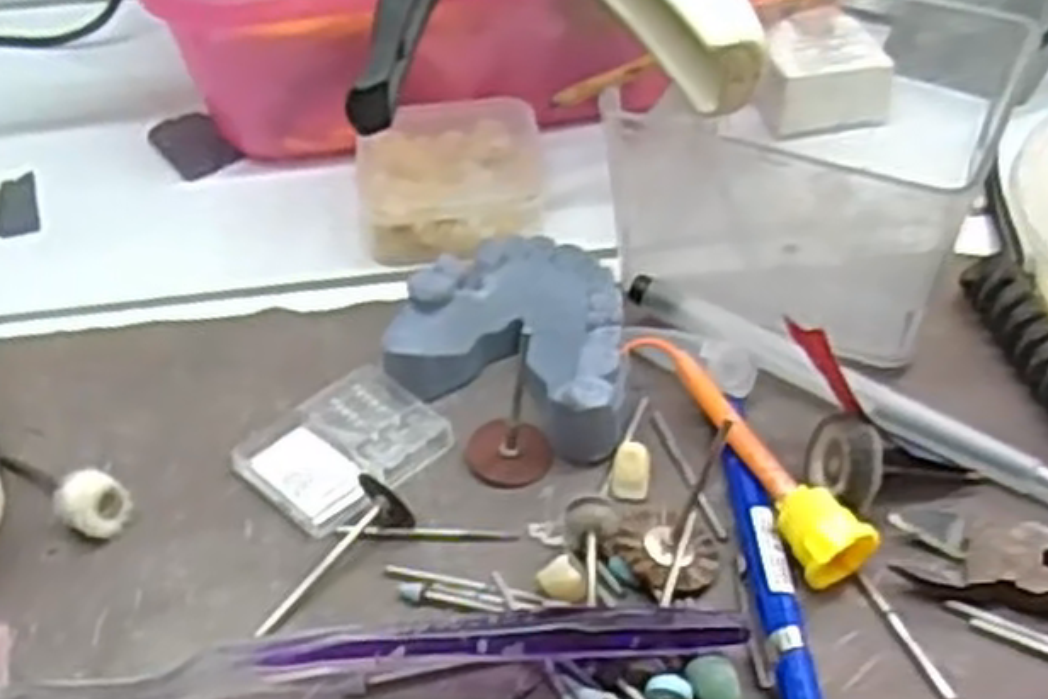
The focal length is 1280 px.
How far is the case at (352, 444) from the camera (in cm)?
32.0
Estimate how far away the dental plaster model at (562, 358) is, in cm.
33.1
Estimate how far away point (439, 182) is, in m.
0.380
